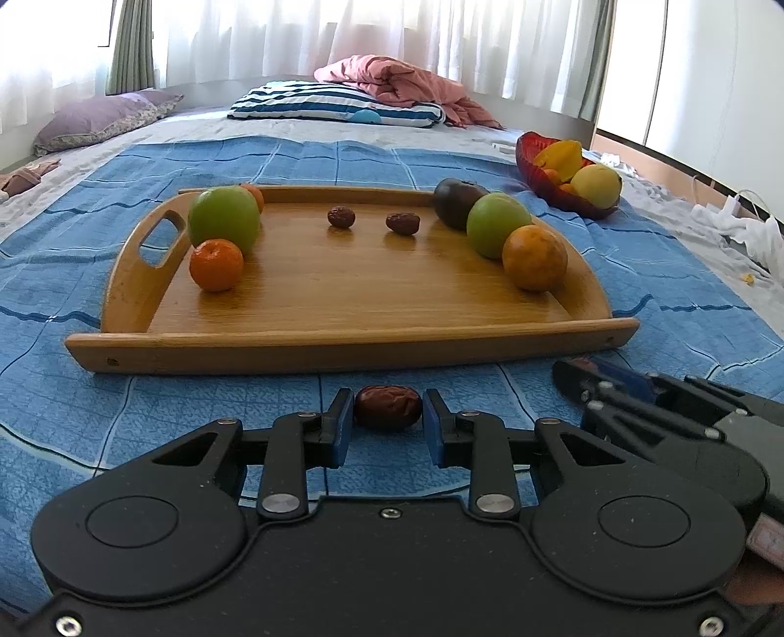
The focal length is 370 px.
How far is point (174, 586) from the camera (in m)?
0.034
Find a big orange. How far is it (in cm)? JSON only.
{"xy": [534, 257], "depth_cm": 25.4}
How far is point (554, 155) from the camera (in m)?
0.556
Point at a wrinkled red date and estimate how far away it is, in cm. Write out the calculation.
Pixel: (388, 407)
Edge pixels: (388, 385), (388, 431)
Apparent size = 431 − 385 = 46 px
Actual size ≈ 2.1 cm
Depth = focal length × actual size ÷ apparent size = 370 × 2.1 ÷ 46 = 16.9 cm
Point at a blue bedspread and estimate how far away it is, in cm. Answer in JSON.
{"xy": [147, 422], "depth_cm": 14.3}
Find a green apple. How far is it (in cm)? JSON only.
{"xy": [224, 218], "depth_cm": 23.6}
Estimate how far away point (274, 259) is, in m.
0.271
